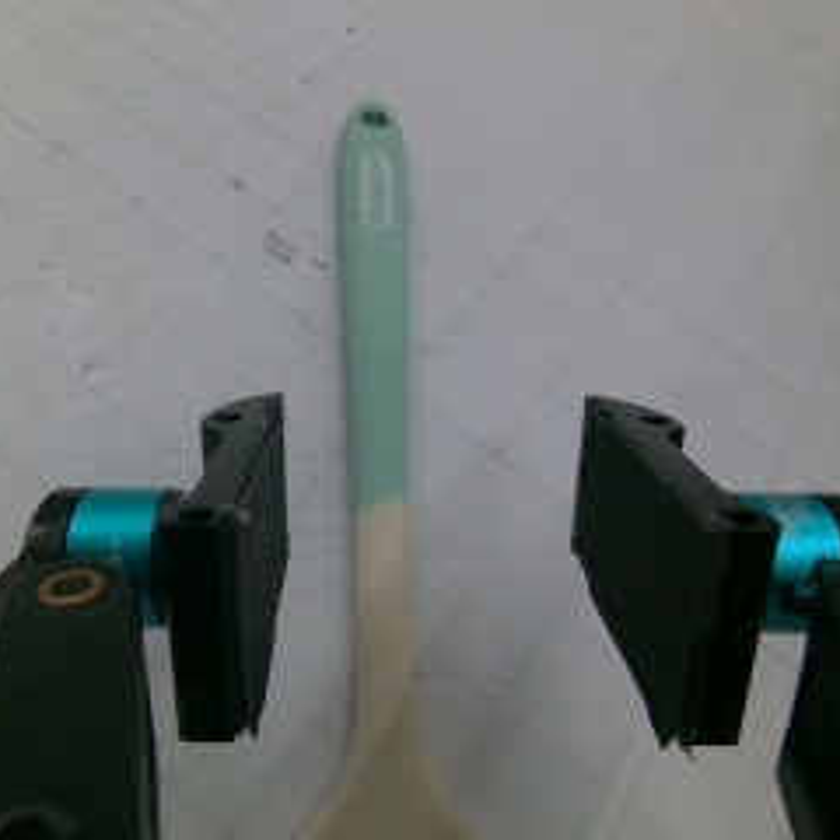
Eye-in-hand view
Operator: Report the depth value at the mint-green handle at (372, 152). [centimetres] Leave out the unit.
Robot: 17.9
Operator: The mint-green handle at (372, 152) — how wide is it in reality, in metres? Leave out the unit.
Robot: 0.013
